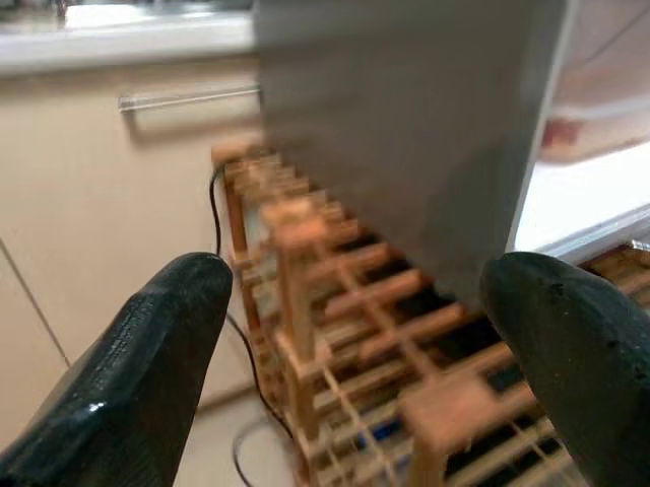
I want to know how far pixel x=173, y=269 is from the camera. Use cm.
8.5 cm

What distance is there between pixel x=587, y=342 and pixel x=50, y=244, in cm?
63.3 cm

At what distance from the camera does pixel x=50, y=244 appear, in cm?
54.8 cm

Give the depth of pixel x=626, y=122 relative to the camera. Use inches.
16.1 in

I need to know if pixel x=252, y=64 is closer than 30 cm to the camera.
No

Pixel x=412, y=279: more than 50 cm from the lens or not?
No

